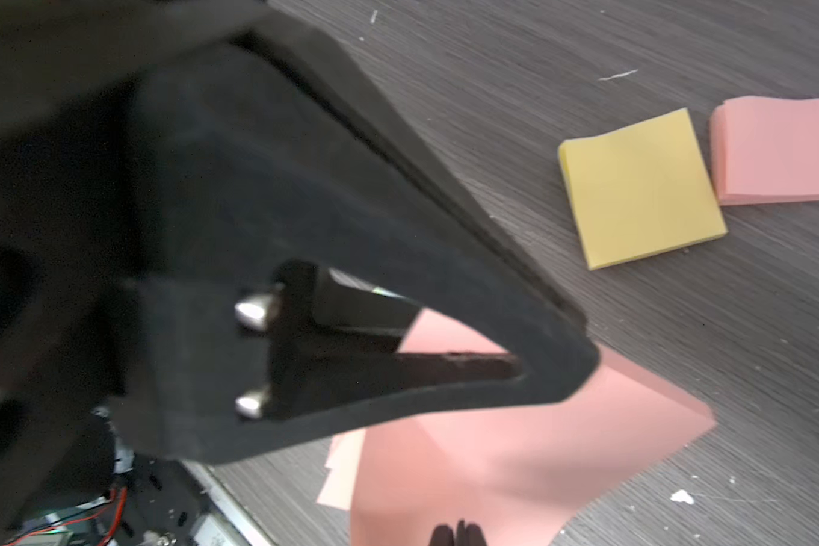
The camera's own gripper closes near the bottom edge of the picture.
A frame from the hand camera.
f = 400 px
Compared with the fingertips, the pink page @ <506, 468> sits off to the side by 11 millimetres to the right.
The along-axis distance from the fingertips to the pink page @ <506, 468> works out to 20 millimetres.
